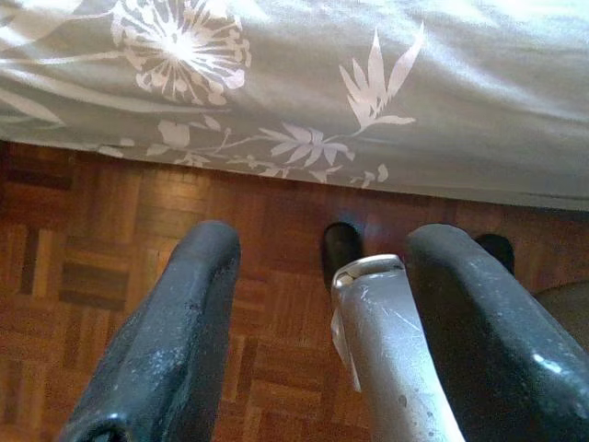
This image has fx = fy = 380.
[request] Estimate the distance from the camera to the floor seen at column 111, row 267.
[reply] 0.700 meters.
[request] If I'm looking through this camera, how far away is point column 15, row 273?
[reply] 0.715 meters.
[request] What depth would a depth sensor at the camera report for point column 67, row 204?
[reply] 0.699 meters.
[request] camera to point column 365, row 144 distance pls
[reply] 0.268 meters.
